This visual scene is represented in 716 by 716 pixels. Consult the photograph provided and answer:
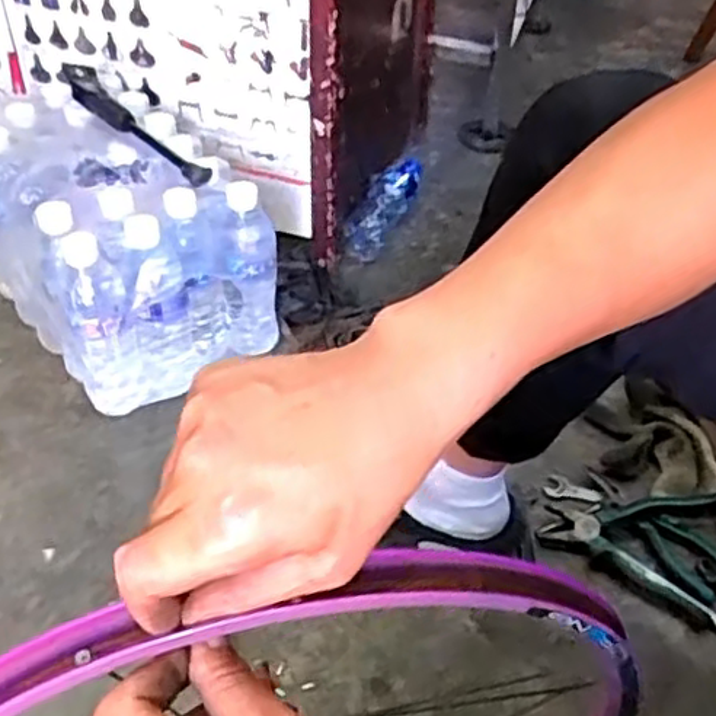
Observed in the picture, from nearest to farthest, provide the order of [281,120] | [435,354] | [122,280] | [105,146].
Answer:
[435,354] < [122,280] < [105,146] < [281,120]

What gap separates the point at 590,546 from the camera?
0.853 meters

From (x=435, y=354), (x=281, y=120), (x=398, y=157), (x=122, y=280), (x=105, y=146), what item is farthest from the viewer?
(x=398, y=157)

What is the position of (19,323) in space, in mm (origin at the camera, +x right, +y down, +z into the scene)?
(-414, -40, 1101)

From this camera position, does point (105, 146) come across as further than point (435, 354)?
Yes

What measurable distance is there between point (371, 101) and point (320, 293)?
293 millimetres

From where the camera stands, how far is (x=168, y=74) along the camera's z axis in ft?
3.717

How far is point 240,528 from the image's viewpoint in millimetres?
296

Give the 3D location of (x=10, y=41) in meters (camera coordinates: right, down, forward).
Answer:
(-0.442, -0.403, 1.176)

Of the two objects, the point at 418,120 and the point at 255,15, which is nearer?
the point at 255,15

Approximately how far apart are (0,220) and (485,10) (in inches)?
50.17

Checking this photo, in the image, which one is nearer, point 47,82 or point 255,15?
point 255,15

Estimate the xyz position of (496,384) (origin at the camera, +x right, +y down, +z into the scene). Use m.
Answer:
(0.055, 0.011, 0.337)

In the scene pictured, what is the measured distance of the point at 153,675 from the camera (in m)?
0.333

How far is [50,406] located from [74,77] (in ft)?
1.299

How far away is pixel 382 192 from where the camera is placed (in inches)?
49.86

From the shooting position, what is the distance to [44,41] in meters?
1.164

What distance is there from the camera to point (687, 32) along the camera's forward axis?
1.917 meters

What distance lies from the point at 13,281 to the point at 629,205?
90.6 cm

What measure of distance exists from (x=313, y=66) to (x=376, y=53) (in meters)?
0.217

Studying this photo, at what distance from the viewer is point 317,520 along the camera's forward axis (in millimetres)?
304

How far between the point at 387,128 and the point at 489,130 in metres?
0.258

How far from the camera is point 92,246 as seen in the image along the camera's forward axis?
0.870 m
